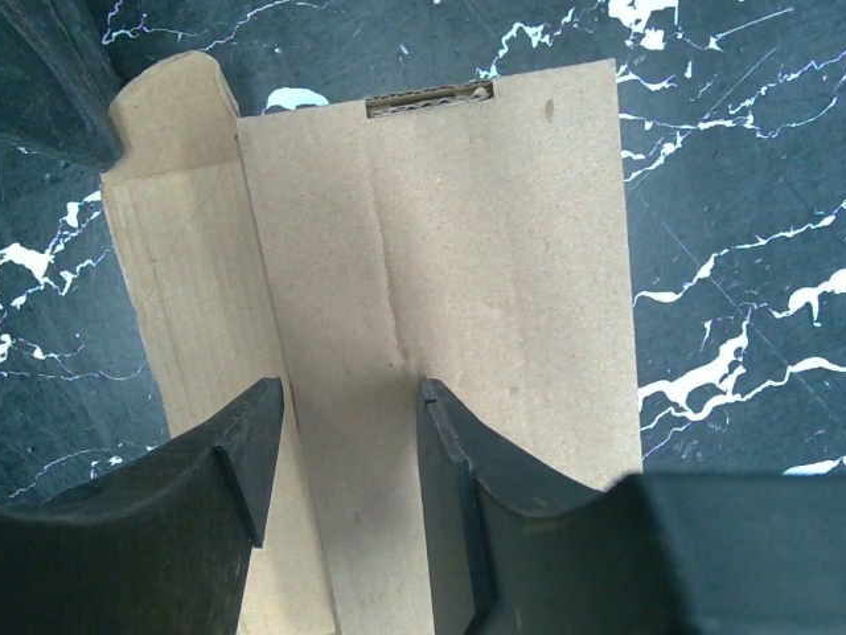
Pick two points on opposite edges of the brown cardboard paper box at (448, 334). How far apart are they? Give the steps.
Actual size ~ 14.9 cm
Endpoints: (148, 353), (631, 324)
Size in pixels = sqrt((631 - 148)**2 + (353 - 324)**2) = 484 px
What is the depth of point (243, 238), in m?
0.18
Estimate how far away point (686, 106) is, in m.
0.19
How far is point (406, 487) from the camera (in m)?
0.15
